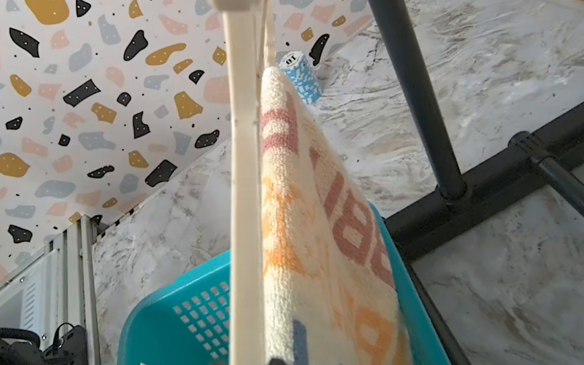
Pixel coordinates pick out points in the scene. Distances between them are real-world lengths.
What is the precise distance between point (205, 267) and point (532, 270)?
0.935 feet

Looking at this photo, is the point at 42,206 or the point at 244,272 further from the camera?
the point at 42,206

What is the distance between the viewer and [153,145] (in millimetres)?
751

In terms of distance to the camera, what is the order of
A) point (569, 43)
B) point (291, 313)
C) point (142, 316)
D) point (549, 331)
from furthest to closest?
point (569, 43)
point (142, 316)
point (549, 331)
point (291, 313)

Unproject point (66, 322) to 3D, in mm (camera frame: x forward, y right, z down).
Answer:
(619, -315, 179)

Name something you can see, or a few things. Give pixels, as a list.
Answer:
- striped towel (332, 230)
- cream hanger (244, 179)

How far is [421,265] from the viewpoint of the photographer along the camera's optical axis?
0.457 meters

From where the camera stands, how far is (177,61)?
69.3 centimetres

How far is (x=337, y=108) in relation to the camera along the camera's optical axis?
643 millimetres

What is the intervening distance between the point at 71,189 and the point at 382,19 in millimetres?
617

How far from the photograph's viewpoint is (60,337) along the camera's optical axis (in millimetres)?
601

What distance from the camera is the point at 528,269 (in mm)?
416

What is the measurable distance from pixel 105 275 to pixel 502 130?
547mm

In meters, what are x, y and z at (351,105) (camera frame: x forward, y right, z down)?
(0.631, 0.080, -0.102)

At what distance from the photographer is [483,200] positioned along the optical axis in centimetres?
44.0

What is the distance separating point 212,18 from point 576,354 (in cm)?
57.9

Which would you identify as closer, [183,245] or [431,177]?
[431,177]

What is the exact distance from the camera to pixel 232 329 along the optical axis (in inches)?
3.55
